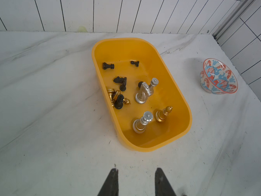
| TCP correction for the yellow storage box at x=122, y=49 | 2.8 centimeters left and 4.4 centimeters up. |
